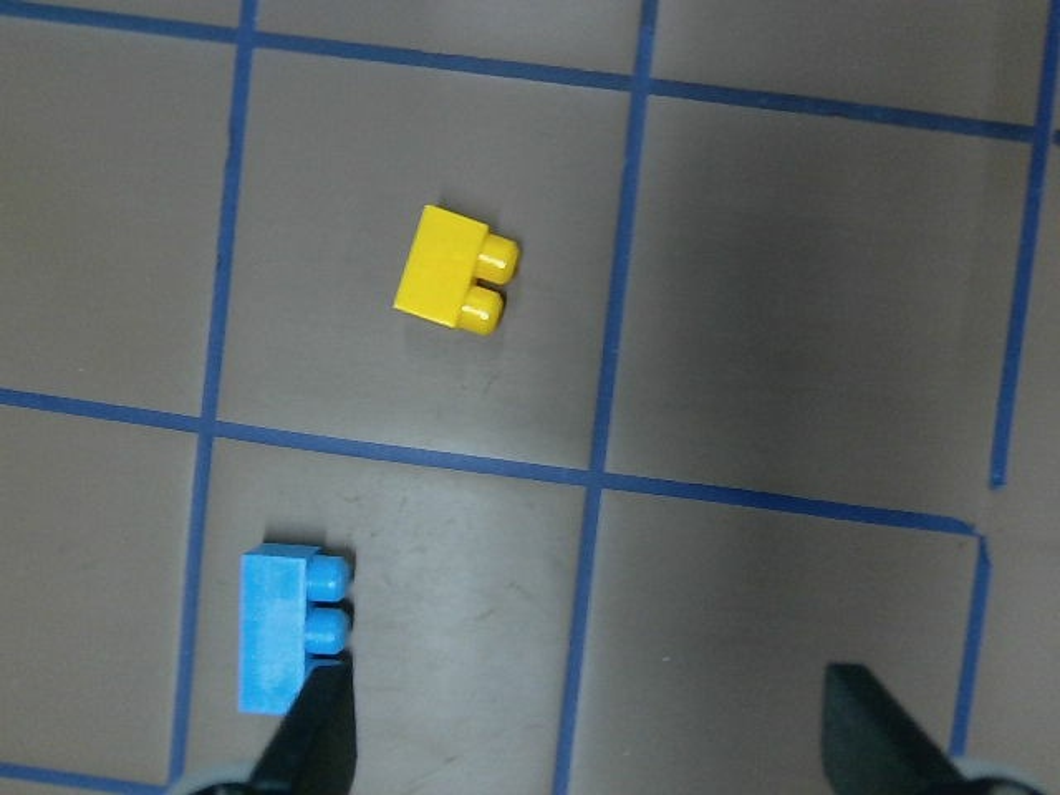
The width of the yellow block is six centimetres.
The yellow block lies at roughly forty-four centimetres from the camera.
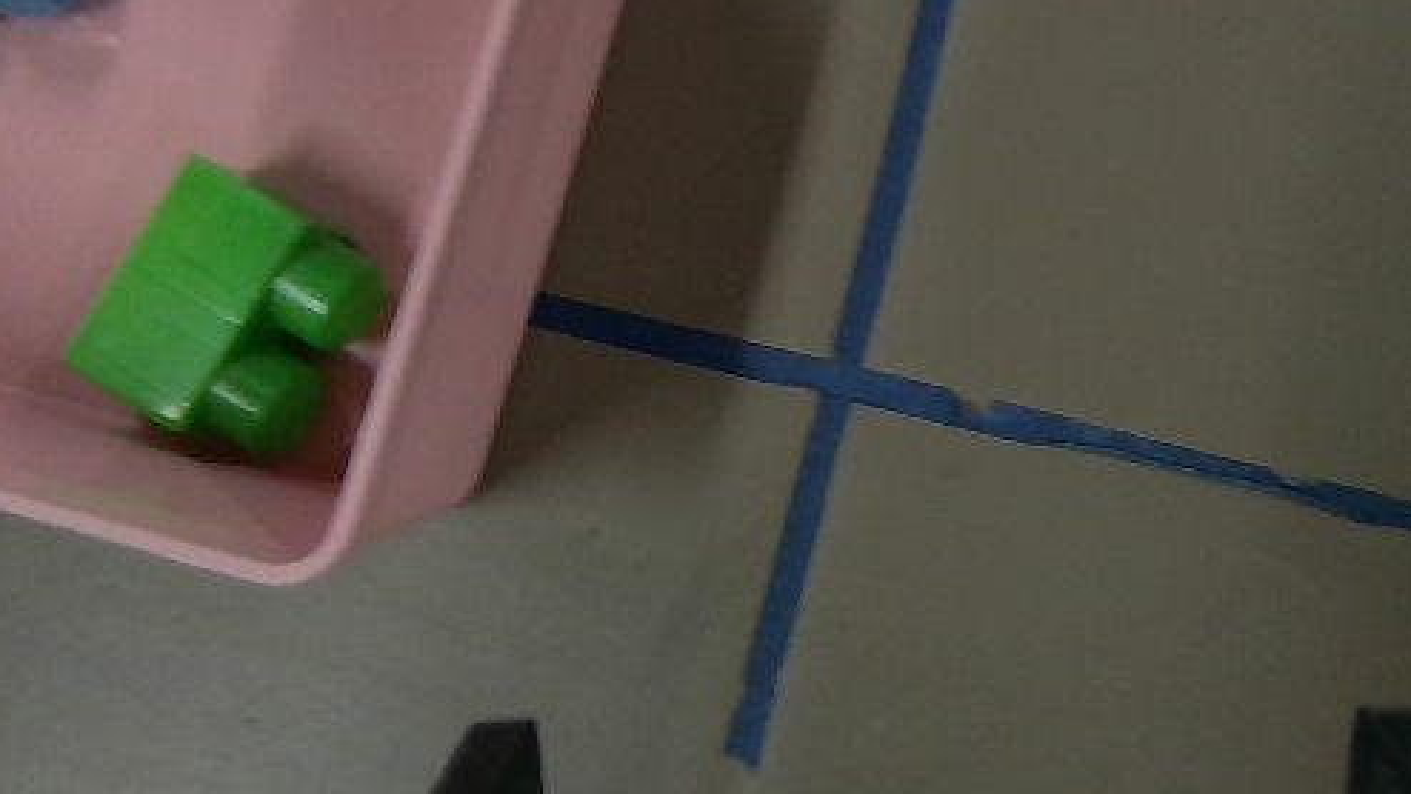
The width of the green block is five centimetres.
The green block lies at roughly thirty-four centimetres from the camera.
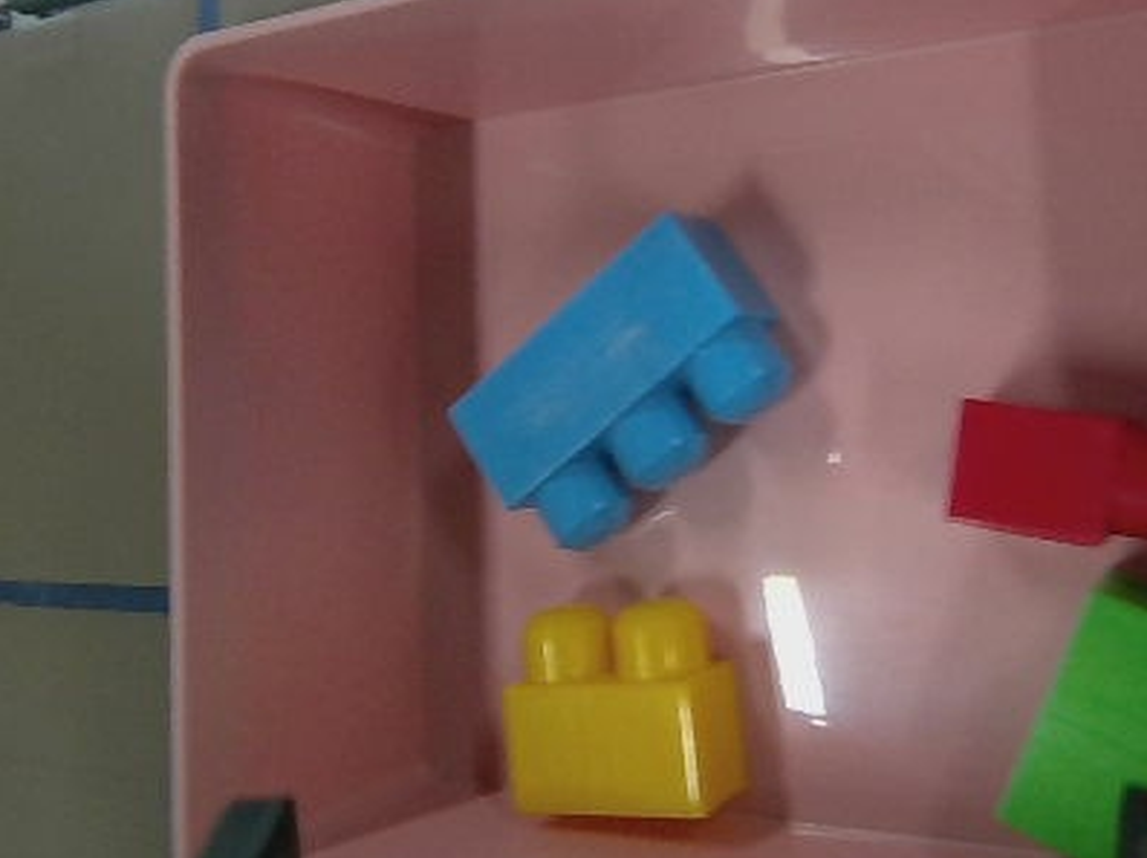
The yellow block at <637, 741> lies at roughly thirty-nine centimetres from the camera.
